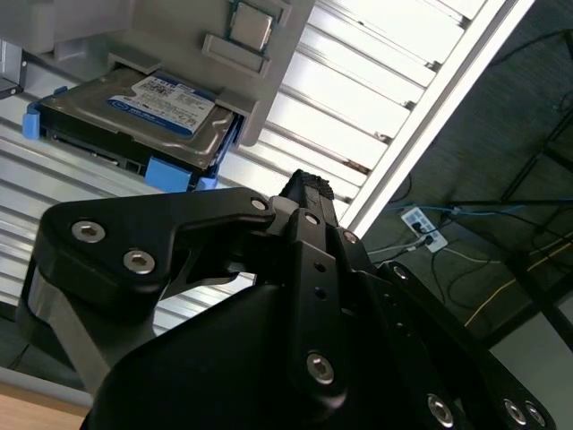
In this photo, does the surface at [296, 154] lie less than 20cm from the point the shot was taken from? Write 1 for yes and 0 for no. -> 0
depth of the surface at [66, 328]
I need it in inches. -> The camera is 2.8in from the surface at [66, 328].
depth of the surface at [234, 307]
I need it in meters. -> The depth is 0.078m.
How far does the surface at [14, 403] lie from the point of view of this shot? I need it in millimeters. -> Around 1487mm.
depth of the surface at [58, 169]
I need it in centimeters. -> Approximately 40.0cm.
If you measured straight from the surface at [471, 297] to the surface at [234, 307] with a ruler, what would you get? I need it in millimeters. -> Around 1763mm, point to point.
